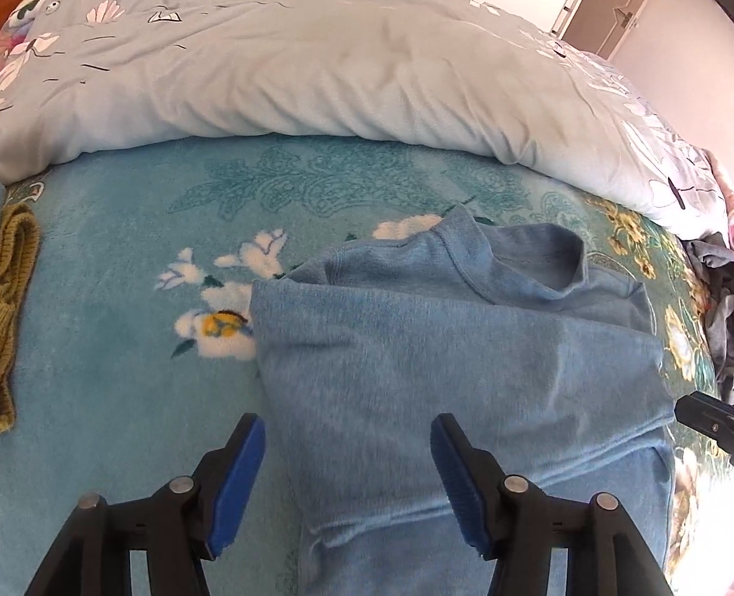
Q: Say how much deeper the point at (522, 144) sits than the teal floral blanket at (120, 243).
A: 69 millimeters
Q: Say how much deeper the point at (532, 97) sits than the point at (141, 84).
A: 87 millimeters
Q: Say how much deeper the point at (110, 133) sits than the point at (151, 484).
A: 89 millimeters
